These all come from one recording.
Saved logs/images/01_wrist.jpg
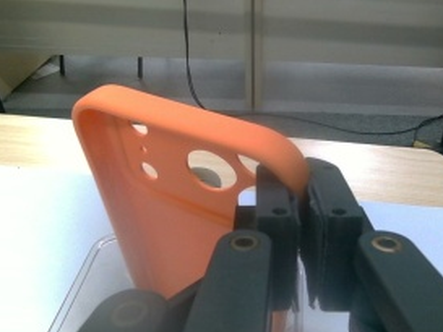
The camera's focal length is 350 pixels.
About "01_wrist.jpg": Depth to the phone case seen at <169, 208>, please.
5.4 inches

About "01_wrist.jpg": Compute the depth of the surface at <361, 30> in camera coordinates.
48.5 inches

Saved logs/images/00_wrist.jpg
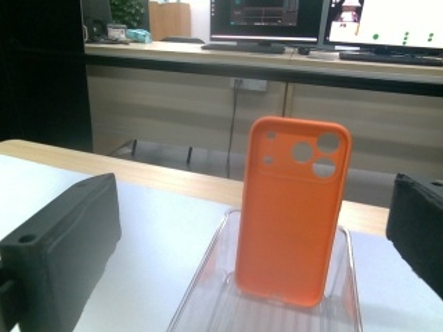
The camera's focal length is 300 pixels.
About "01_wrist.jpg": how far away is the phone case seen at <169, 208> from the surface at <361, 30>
51.9 inches

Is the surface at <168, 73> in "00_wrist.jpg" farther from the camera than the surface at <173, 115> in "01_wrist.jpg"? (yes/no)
Yes

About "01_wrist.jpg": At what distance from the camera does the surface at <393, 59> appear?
50.2 inches

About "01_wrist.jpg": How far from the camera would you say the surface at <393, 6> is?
45.4 inches

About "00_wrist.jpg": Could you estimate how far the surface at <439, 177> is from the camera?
52.9 inches

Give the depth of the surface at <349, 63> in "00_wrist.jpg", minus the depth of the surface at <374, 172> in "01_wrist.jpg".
36.3 inches

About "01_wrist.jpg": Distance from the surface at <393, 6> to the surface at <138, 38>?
36.9 inches

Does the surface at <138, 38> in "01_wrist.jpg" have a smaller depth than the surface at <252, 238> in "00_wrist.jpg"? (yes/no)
No

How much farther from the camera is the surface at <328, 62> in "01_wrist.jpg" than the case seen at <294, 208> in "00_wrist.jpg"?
43.2 inches

